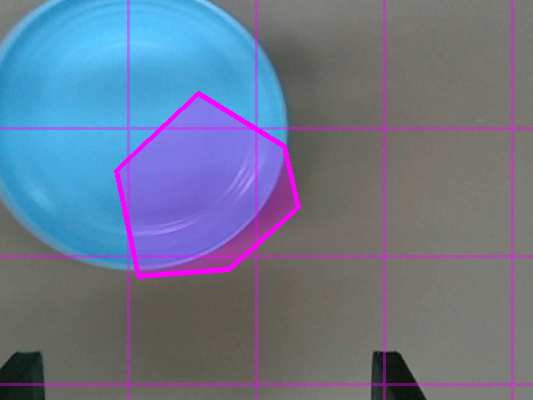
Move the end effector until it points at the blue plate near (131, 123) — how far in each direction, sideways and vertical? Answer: Left 67mm / up 64mm
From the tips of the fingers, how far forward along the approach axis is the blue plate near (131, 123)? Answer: 221mm
